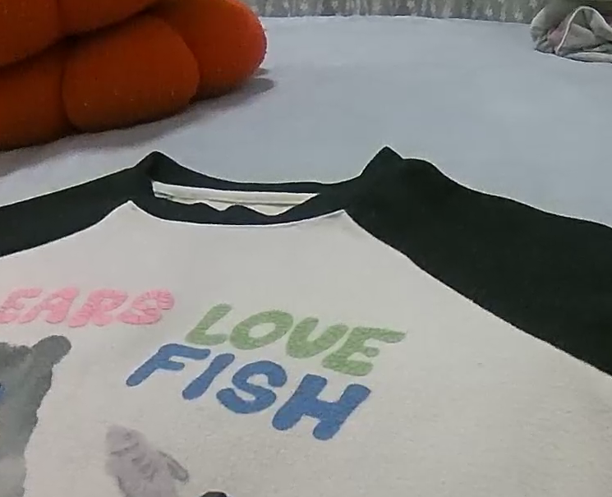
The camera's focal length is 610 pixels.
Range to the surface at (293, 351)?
8in

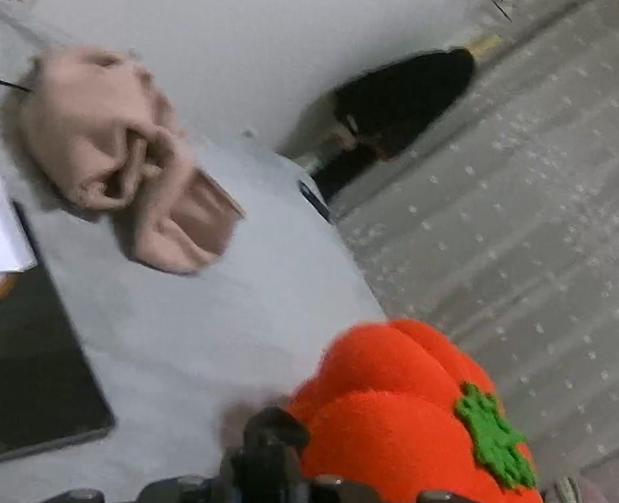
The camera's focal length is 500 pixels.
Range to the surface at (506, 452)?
17in

